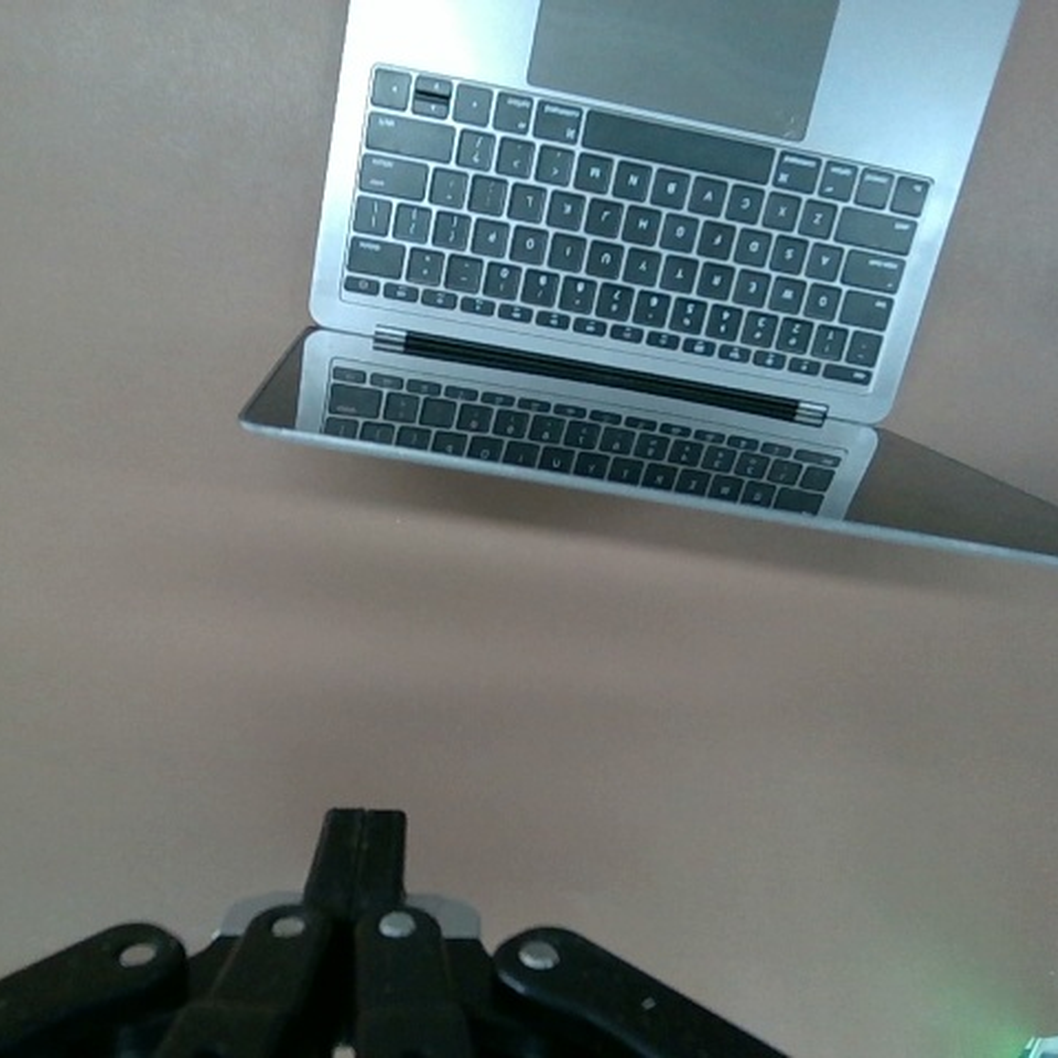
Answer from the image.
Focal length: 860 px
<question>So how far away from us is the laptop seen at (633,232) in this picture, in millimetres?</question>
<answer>408 millimetres</answer>
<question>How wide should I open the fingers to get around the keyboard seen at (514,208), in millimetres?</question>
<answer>101 millimetres</answer>
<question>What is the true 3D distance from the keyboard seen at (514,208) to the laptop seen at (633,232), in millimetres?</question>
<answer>59 millimetres</answer>
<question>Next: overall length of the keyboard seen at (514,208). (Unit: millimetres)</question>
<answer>271 millimetres</answer>
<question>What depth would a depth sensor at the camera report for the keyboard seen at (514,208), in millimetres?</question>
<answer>402 millimetres</answer>
